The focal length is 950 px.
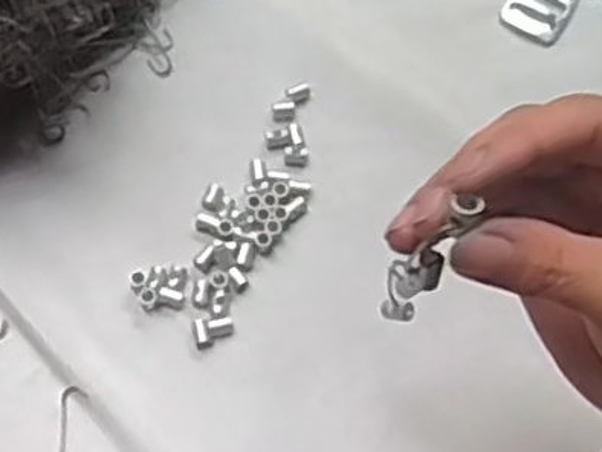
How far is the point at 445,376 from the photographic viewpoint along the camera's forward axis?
0.46 metres

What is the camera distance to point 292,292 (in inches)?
18.14

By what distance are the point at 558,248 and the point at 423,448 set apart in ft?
0.70

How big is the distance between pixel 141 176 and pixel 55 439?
13.6cm

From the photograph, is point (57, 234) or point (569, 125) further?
point (57, 234)

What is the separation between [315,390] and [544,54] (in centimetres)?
22.5

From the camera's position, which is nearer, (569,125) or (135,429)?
(569,125)

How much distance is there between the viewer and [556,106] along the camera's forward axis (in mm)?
250

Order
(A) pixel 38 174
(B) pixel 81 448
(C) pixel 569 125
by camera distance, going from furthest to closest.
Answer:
(A) pixel 38 174 → (B) pixel 81 448 → (C) pixel 569 125

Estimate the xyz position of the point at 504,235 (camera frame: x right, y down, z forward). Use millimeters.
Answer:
(52, 3, 243)

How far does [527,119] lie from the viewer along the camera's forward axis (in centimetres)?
24.6

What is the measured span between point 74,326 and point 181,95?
5.28 inches

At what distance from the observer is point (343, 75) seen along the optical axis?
1.655ft

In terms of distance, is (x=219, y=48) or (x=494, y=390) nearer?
(x=494, y=390)

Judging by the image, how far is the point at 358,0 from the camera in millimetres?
519

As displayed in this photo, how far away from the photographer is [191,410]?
17.00 inches

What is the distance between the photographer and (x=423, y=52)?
51.4 cm

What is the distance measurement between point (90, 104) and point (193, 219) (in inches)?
3.27

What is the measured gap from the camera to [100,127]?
48.0cm

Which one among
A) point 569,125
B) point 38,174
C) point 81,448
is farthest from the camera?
point 38,174

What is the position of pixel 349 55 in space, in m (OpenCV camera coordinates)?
(0.025, -0.091, 0.509)

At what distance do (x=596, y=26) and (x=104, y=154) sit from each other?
0.28 metres

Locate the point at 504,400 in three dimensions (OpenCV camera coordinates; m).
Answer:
(0.096, 0.083, 0.451)
